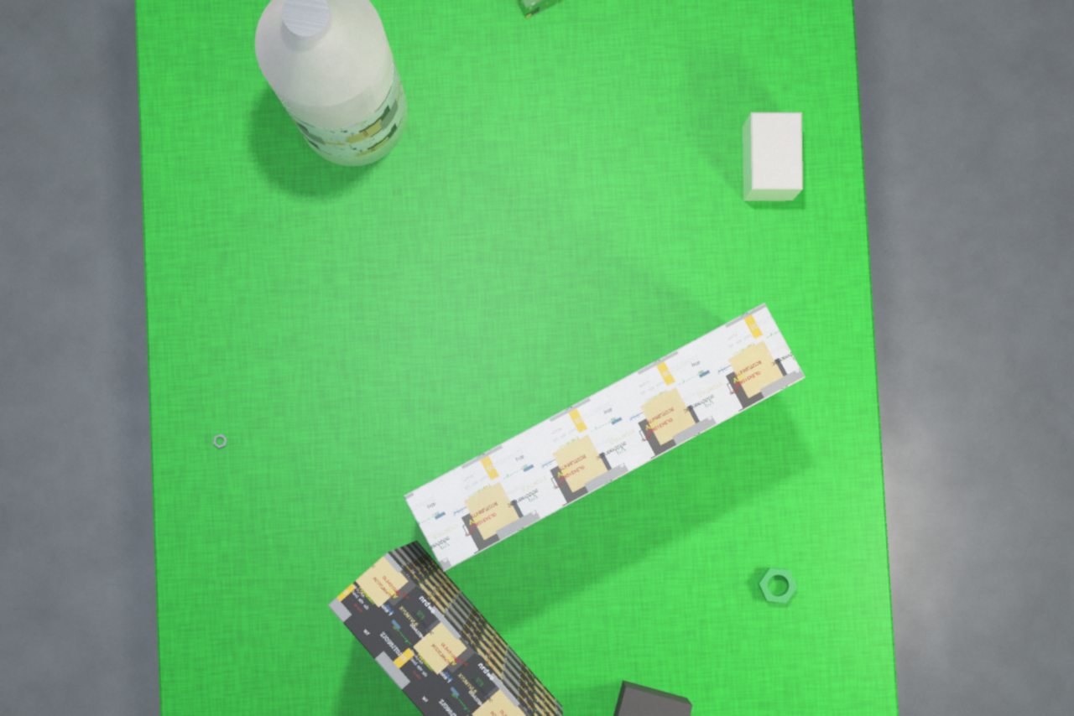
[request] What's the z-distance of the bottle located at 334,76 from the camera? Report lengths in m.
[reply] 1.24
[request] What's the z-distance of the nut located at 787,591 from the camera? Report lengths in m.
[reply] 1.46
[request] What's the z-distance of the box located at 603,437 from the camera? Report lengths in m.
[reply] 1.28
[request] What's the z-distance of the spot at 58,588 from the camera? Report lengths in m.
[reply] 2.32
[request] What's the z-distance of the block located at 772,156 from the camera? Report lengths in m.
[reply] 1.43
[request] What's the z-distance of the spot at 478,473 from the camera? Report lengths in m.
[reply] 1.28
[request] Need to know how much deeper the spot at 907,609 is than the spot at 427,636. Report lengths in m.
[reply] 1.14
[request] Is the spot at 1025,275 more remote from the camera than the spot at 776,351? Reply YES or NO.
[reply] YES
